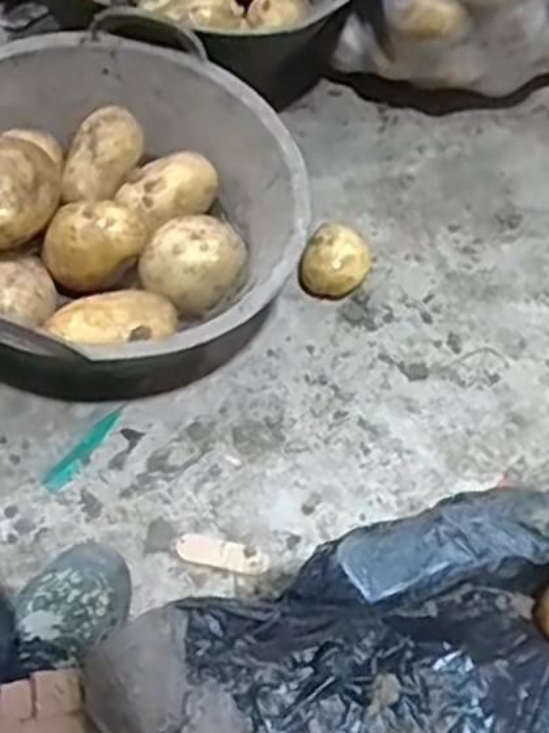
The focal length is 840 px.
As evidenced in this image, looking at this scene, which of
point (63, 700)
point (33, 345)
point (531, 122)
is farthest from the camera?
point (531, 122)

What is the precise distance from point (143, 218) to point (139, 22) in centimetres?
19.3

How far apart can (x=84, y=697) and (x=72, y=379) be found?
301 millimetres

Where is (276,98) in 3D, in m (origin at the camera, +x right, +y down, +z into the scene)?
(0.000, -0.344, 1.113)

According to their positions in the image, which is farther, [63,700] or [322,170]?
[322,170]

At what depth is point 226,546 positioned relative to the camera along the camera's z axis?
2.391 ft

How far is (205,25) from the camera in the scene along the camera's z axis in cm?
86.9

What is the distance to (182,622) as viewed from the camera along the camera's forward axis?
1.993ft

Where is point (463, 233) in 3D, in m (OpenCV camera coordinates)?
(0.202, -0.143, 0.952)

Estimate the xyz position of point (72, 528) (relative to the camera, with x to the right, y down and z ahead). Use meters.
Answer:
(-0.179, 0.144, 0.728)

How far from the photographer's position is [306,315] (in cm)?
87.1

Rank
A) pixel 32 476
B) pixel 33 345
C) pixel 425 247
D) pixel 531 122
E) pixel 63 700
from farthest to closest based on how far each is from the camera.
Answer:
pixel 531 122 > pixel 425 247 > pixel 32 476 > pixel 33 345 > pixel 63 700

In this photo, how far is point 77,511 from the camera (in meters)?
0.736

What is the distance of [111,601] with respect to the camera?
2.126 ft

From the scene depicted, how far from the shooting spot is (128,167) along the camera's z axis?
84.1 cm

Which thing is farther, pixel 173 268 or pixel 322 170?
pixel 322 170

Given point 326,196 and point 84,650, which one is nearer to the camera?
point 84,650

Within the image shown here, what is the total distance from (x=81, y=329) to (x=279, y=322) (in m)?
0.212

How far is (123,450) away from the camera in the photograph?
0.770m

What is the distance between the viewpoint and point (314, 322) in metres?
0.869

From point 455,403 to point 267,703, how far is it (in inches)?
13.72

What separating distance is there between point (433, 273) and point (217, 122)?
27.6cm

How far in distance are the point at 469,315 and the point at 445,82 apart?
280 mm
